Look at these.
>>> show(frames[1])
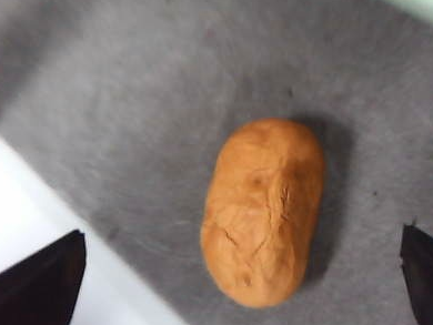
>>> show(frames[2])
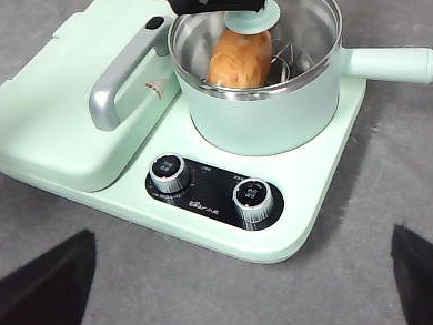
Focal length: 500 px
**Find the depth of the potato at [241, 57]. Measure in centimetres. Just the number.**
43.5

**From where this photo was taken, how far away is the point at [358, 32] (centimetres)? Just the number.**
63.2

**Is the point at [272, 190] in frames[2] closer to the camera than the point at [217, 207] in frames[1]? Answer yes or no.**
no

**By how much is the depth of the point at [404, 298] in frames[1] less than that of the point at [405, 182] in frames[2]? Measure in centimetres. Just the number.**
24.4

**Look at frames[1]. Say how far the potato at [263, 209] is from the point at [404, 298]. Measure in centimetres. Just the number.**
8.4

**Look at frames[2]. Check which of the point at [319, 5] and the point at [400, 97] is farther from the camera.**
point at [400, 97]

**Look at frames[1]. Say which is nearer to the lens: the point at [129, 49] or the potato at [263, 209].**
potato at [263, 209]

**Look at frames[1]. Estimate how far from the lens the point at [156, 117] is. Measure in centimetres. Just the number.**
32.1

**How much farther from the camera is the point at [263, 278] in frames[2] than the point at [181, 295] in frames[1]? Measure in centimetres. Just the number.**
15.7

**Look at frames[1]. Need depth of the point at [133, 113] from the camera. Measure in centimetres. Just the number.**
33.0

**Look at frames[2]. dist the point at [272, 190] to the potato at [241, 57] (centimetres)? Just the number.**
12.1

